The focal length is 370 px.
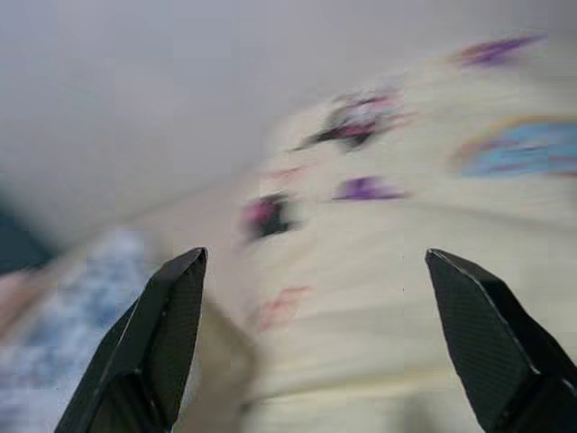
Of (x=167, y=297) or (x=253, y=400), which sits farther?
(x=253, y=400)

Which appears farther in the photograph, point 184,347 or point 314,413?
point 314,413

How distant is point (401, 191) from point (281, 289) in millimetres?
171

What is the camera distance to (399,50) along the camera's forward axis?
0.816 meters

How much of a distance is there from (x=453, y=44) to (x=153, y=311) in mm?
923

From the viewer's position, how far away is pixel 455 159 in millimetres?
412

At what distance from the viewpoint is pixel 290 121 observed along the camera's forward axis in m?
0.911

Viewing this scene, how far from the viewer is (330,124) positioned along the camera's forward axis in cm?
81.9

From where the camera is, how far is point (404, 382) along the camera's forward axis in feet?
0.698

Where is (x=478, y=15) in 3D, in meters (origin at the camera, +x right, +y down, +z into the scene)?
(0.416, -0.431, 0.794)

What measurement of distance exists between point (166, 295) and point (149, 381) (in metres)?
0.018

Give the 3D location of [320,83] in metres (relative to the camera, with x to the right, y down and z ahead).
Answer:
(0.075, -0.304, 0.858)

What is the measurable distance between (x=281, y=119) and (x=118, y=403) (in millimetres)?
888

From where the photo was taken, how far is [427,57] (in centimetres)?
81.8

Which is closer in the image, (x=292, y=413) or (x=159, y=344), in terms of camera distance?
(x=159, y=344)

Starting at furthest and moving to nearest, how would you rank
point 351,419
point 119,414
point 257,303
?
point 257,303 → point 351,419 → point 119,414

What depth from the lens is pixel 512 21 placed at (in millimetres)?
798

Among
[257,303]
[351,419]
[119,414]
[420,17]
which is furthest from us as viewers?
[420,17]

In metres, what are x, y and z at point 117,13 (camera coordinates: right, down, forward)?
(-0.372, -0.432, 0.785)

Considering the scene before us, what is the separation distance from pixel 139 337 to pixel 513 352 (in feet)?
0.240

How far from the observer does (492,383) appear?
77 millimetres

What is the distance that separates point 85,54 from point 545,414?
100.3cm

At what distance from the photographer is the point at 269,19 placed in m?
0.822
